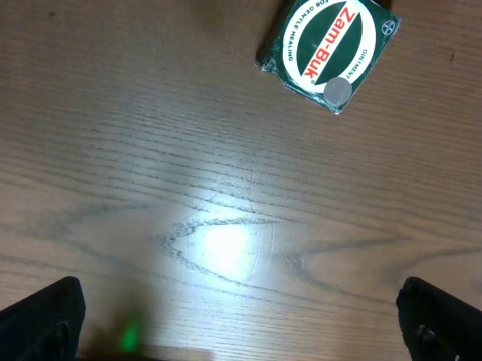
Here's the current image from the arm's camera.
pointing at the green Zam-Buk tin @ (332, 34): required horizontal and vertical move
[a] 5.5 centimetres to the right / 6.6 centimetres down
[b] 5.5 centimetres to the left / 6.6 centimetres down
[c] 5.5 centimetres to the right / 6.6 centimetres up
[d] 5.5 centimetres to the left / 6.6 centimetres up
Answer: c
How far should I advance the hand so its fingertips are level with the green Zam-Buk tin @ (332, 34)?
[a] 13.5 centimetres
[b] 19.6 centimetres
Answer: a
